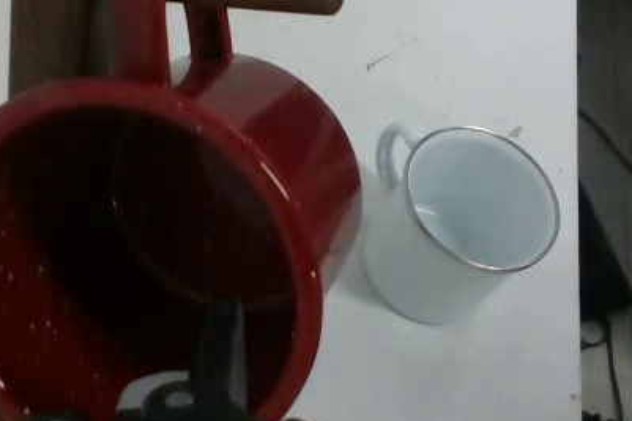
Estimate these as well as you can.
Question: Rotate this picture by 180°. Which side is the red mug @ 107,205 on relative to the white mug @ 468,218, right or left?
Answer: Right

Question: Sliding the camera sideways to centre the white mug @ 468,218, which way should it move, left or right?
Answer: Right

